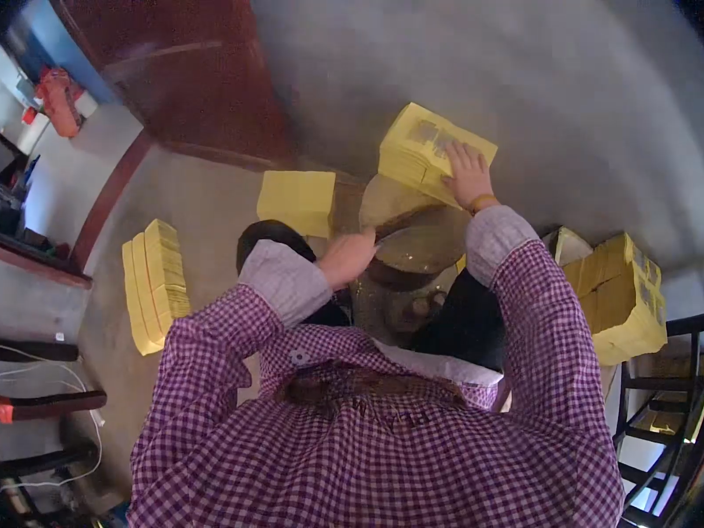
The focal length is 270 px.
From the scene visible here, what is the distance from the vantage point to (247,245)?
439 mm

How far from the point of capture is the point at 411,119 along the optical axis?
1.631 ft

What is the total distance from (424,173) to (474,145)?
0.127 metres

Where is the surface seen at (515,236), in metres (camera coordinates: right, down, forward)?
(0.233, -0.039, 0.336)

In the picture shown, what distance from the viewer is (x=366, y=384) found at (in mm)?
359

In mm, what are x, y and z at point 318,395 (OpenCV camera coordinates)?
(-48, 188, 356)

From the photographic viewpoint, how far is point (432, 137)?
0.488 m

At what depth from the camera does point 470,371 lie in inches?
15.33

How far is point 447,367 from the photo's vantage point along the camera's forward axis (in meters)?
0.402

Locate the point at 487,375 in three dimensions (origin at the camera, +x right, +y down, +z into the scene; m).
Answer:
(0.227, 0.186, 0.385)

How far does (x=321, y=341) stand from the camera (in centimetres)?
44.1

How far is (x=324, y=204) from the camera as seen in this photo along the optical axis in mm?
755

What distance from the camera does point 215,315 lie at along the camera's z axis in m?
0.288

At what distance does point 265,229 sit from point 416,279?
1.725 feet

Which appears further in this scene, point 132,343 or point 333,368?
point 132,343

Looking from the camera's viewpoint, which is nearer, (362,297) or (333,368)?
(333,368)

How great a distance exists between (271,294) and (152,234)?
77.1 cm

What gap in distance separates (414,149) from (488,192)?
0.162m

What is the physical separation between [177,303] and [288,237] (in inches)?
22.86

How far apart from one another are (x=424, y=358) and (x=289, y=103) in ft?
2.518
